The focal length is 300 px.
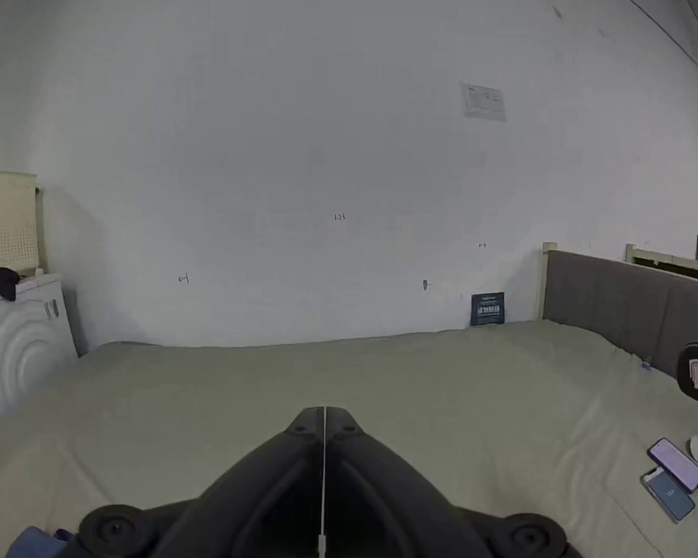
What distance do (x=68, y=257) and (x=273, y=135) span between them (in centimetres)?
111.4

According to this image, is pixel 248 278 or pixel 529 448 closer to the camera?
pixel 529 448

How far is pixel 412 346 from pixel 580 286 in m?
0.719

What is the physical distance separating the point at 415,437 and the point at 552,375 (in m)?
0.476

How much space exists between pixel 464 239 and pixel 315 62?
0.947 meters

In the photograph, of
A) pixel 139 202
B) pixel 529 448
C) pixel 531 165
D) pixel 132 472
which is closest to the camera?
pixel 132 472

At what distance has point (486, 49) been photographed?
1053 millimetres

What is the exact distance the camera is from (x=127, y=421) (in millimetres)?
540

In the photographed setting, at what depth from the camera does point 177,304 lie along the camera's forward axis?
43.07 inches

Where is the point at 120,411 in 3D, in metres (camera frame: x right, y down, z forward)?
(-0.586, 0.343, 0.572)

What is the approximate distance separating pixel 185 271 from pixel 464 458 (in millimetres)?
1124

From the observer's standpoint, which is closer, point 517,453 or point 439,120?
point 517,453

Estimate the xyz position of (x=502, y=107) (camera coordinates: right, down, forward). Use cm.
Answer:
(70.9, -77.7, 111.4)

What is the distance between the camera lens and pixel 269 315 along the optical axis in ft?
3.764

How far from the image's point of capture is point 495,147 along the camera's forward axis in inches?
44.94

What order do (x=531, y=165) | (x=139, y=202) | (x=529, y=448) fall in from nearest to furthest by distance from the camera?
(x=529, y=448)
(x=139, y=202)
(x=531, y=165)

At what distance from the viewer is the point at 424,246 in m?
1.178

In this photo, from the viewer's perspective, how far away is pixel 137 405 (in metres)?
0.611

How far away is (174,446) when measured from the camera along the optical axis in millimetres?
491

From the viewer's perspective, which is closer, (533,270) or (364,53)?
(364,53)

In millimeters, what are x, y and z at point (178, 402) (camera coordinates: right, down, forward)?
(-442, 323, 655)

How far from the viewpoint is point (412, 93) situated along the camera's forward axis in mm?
1064

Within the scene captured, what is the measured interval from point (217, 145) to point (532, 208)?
1.385 meters
